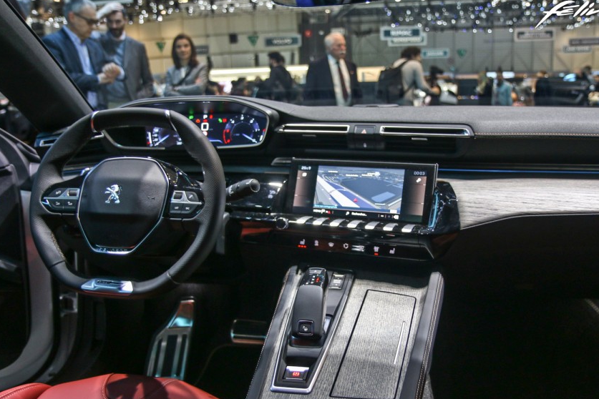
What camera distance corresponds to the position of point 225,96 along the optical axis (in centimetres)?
229

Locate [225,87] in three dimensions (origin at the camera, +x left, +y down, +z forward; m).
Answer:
(0.98, -1.50, 7.20)

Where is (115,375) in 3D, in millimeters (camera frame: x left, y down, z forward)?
(559, 537, 1633)

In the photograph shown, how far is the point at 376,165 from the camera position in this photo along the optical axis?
1966mm

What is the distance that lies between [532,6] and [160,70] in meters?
3.99

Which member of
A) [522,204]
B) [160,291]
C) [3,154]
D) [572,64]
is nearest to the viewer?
[160,291]

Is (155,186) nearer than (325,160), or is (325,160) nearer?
(155,186)

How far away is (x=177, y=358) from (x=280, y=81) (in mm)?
3038

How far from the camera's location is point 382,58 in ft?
24.1

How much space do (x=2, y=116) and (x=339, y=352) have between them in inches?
175

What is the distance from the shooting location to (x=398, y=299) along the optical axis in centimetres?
184

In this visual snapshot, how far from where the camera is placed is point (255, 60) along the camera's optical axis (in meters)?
8.71

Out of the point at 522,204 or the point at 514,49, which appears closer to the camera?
the point at 522,204

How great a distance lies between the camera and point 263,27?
1152 centimetres

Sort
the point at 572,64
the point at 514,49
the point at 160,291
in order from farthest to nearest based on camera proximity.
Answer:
the point at 514,49 > the point at 572,64 > the point at 160,291

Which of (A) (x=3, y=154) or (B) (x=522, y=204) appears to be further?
(A) (x=3, y=154)

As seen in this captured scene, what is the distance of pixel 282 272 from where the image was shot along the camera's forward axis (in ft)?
7.85

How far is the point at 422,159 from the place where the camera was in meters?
2.08

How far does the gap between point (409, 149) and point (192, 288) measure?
1.24m

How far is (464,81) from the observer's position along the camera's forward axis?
9.65m

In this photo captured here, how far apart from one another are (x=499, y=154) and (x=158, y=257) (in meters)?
1.30

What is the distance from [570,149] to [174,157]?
1.63 meters

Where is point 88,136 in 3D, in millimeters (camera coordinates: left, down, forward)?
(662, -196, 1700)
